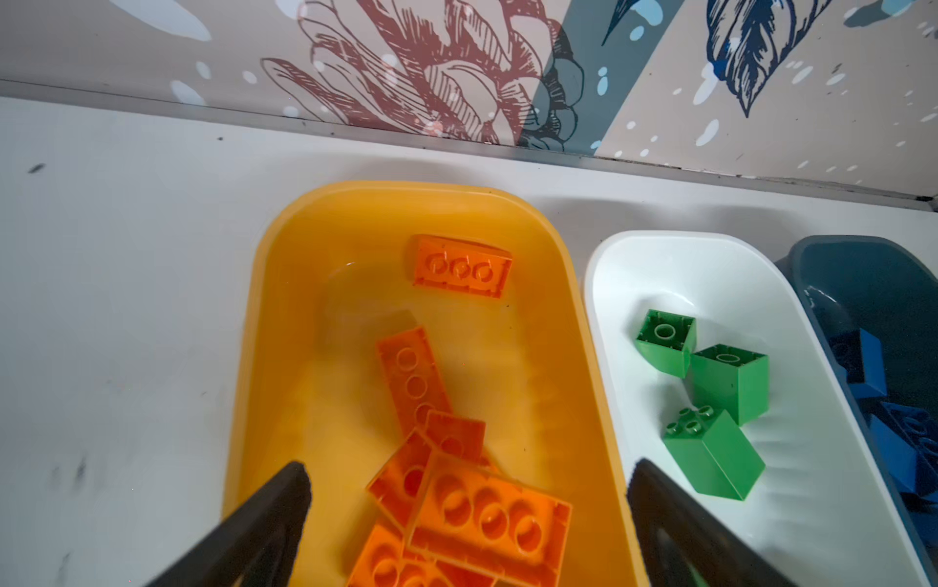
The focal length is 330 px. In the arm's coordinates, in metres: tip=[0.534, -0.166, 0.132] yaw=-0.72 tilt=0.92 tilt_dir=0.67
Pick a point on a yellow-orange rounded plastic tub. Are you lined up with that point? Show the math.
Yellow-orange rounded plastic tub: pixel (333, 294)
Going straight down, the gripper lands at: (437, 468)
Gap right in the picture ≈ -0.061 m
Gap up in the picture ≈ 0.091 m
Picture right, in the arm's axes = (cos(yaw), sin(yaw)) = (cos(-0.72), sin(-0.72)) = (0.752, -0.659)
Picture up, in the arm's axes = (-sin(yaw), cos(yaw)) = (0.659, 0.752)
Move = gap right · picture right + gap up · picture up = -0.061 · (0.752, -0.659) + 0.091 · (0.659, 0.752) = (0.014, 0.109) m
New position = tip + move = (0.534, -0.166) + (0.014, 0.109) = (0.548, -0.057) m
Length of the move = √(0.014² + 0.109²) = 0.110 m
Lined up (within 0.02 m)? 0.110 ≥ 0.02, so no
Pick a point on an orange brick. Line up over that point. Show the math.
Orange brick: pixel (460, 265)
Going straight down, the gripper lands at: (437, 468)
Gap right in the picture ≈ 0.019 m
Gap up in the picture ≈ 0.112 m
Picture right, in the arm's axes = (cos(yaw), sin(yaw)) = (cos(-0.72), sin(-0.72)) = (0.752, -0.659)
Picture up, in the arm's axes = (-sin(yaw), cos(yaw)) = (0.659, 0.752)
Move = gap right · picture right + gap up · picture up = 0.019 · (0.752, -0.659) + 0.112 · (0.659, 0.752) = (0.088, 0.072) m
New position = tip + move = (0.534, -0.166) + (0.088, 0.072) = (0.622, -0.094) m
Length of the move = √(0.088² + 0.072²) = 0.114 m
Lined up to begin with (within 0.02 m)? 0.114 ≥ 0.02, so no
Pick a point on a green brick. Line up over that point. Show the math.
Green brick: pixel (708, 445)
Going straight down, the gripper lands at: (437, 468)
Gap right in the picture ≈ 0.173 m
Gap up in the picture ≈ 0.008 m
Picture right, in the arm's axes = (cos(yaw), sin(yaw)) = (cos(-0.72), sin(-0.72)) = (0.752, -0.659)
Picture up, in the arm's axes = (-sin(yaw), cos(yaw)) = (0.659, 0.752)
Move = gap right · picture right + gap up · picture up = 0.173 · (0.752, -0.659) + 0.008 · (0.659, 0.752) = (0.135, -0.108) m
New position = tip + move = (0.534, -0.166) + (0.135, -0.108) = (0.669, -0.274) m
Length of the move = √(0.135² + (-0.108)²) = 0.173 m
Lined up to begin with (within 0.02 m)? 0.173 ≥ 0.02, so no
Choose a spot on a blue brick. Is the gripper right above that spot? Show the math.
Blue brick: pixel (855, 347)
Going straight down, the gripper lands at: (437, 468)
Gap right in the picture ≈ 0.346 m
Gap up in the picture ≈ 0.075 m
Picture right, in the arm's axes = (cos(yaw), sin(yaw)) = (cos(-0.72), sin(-0.72)) = (0.752, -0.659)
Picture up, in the arm's axes = (-sin(yaw), cos(yaw)) = (0.659, 0.752)
Move = gap right · picture right + gap up · picture up = 0.346 · (0.752, -0.659) + 0.075 · (0.659, 0.752) = (0.310, -0.172) m
New position = tip + move = (0.534, -0.166) + (0.310, -0.172) = (0.844, -0.338) m
Length of the move = √(0.310² + (-0.172)²) = 0.355 m
Lined up (within 0.02 m)? 0.355 ≥ 0.02, so no
